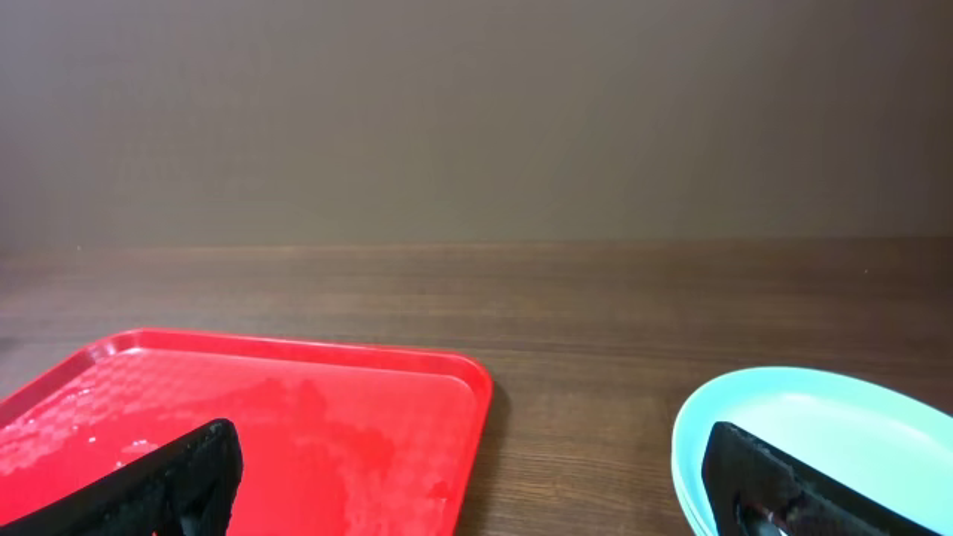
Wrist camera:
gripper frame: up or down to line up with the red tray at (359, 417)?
down
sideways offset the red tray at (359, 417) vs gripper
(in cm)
left 8.7
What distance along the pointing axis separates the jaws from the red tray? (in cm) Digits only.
21.3
